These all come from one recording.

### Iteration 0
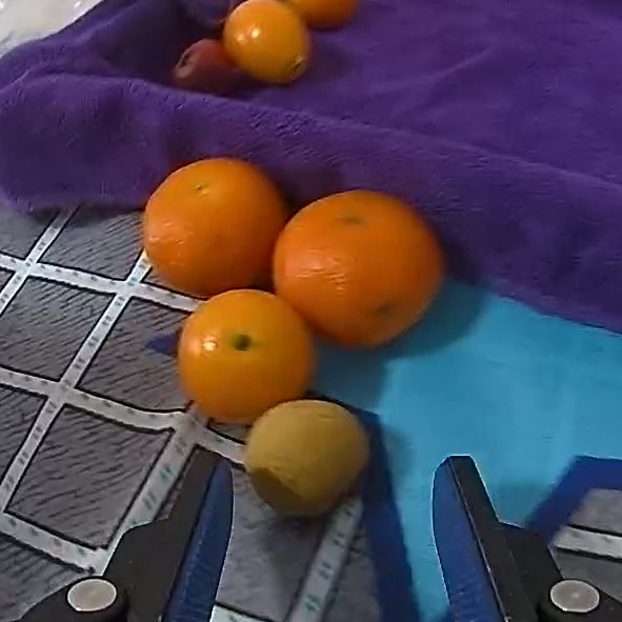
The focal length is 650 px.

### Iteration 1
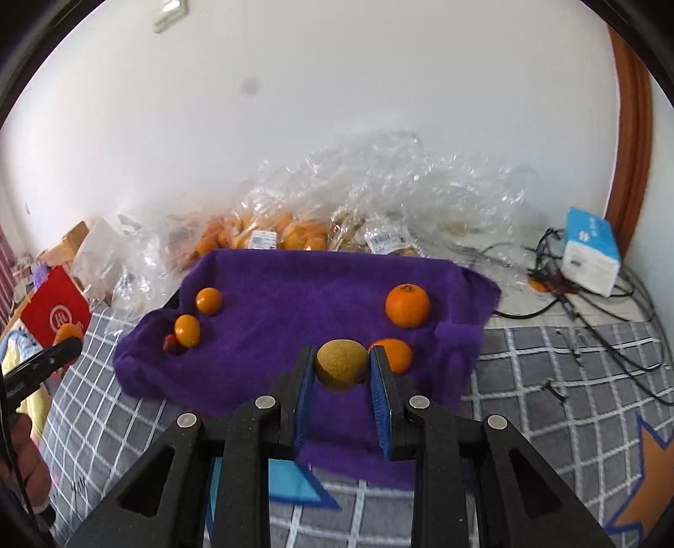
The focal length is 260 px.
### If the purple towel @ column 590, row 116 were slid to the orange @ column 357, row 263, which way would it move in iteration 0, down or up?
down

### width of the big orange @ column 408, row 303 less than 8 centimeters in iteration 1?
Yep

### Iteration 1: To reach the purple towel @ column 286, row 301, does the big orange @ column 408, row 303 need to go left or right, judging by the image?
left

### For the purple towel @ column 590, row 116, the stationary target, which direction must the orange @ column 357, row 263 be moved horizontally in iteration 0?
right

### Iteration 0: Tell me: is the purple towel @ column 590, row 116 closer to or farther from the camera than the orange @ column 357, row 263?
farther

